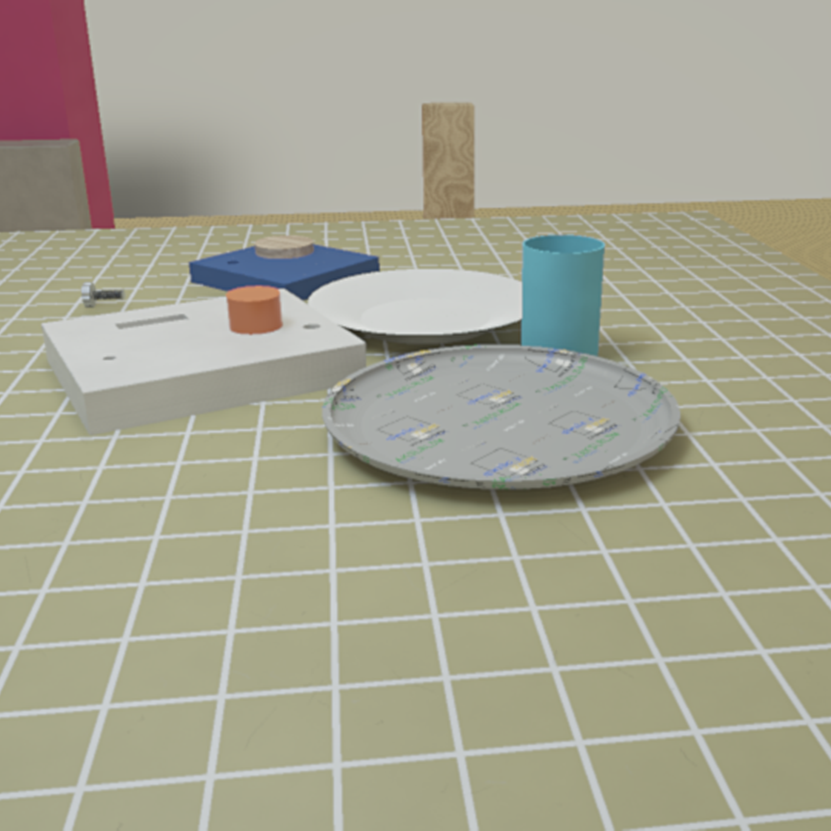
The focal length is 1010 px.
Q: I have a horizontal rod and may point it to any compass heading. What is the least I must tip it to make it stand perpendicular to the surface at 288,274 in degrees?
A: 89°
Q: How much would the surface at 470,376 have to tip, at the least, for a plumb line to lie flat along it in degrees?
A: 88°
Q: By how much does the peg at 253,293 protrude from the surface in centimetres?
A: 2.2 centimetres
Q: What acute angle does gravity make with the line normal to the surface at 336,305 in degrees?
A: 21°
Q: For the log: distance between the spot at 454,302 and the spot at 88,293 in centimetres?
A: 27.3 centimetres
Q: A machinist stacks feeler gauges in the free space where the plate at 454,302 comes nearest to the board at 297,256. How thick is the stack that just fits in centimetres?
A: 2.7 centimetres
